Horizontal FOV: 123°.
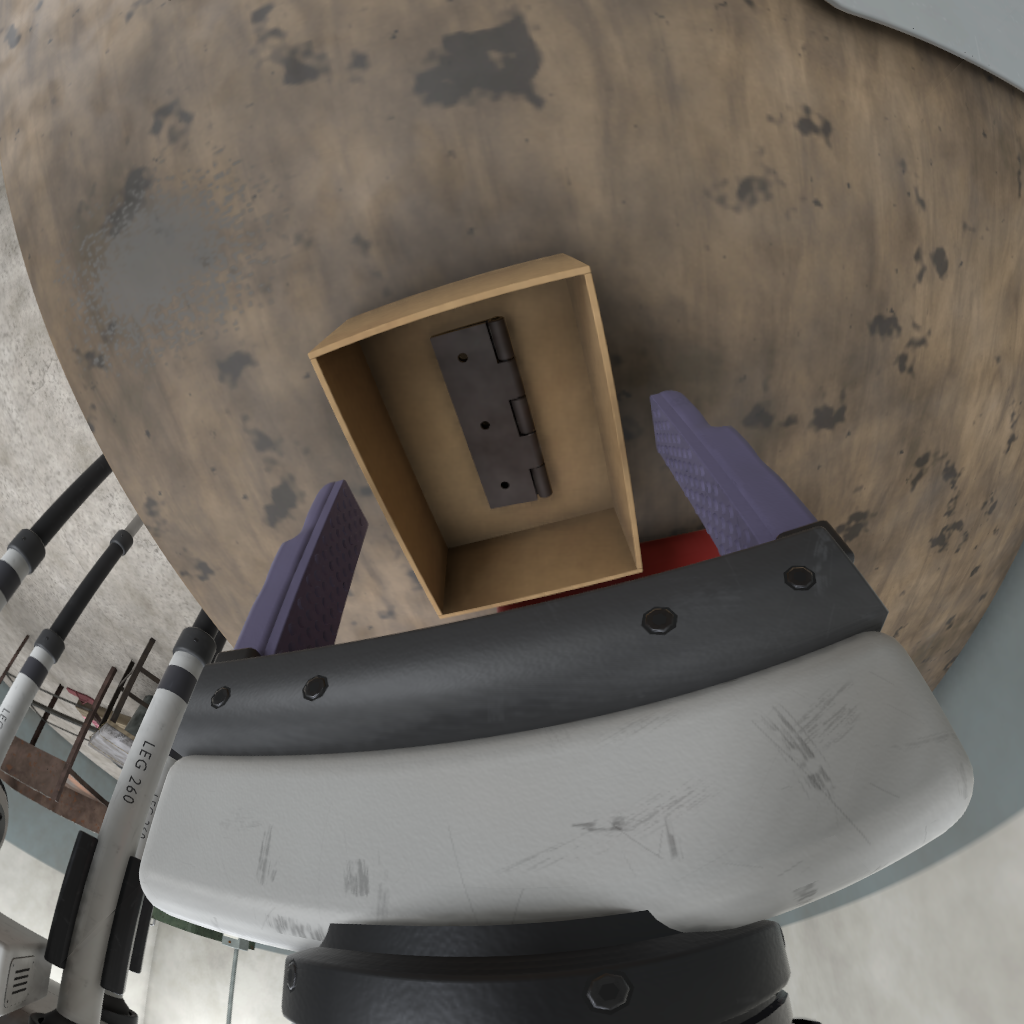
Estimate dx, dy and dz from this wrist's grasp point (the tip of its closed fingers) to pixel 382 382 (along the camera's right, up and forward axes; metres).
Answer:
(-0.044, 0.032, 0.016)

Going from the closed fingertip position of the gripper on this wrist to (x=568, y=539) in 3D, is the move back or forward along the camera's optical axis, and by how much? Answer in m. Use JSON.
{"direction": "forward", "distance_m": 0.045}

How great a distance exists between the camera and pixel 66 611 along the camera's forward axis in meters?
0.617

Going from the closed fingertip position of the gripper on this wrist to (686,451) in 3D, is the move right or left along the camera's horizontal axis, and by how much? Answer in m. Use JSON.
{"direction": "right", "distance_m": 0.048}

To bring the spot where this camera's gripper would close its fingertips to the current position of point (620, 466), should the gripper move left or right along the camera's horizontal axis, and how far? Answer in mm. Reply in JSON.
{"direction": "right", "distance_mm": 39}

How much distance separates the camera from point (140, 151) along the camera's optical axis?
104mm

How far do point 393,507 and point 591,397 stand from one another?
8.4 cm

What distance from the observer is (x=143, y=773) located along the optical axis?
0.374m

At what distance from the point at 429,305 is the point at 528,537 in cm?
11.2

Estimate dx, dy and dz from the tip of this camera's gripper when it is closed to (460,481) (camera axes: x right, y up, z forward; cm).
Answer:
(-1.7, -0.4, 4.3)

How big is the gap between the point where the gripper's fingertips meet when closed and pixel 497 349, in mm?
41

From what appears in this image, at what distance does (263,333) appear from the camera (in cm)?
15.6

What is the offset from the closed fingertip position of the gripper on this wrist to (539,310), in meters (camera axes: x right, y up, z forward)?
(0.013, 0.054, 0.004)

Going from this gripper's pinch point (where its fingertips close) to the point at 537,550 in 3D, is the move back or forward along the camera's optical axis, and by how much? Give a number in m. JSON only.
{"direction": "forward", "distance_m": 0.045}

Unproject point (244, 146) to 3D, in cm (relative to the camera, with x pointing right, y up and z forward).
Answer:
(-9.3, 12.8, 11.4)

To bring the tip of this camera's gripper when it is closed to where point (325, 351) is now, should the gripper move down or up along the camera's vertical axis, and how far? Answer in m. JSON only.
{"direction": "up", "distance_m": 0.028}

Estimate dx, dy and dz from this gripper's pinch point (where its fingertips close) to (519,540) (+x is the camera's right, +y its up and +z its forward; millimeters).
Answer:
(7, -28, 53)

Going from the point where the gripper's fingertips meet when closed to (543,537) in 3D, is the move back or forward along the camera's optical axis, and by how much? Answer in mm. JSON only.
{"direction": "forward", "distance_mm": 50}

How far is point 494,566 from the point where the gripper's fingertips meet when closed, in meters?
0.058

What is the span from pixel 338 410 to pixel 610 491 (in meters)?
0.118
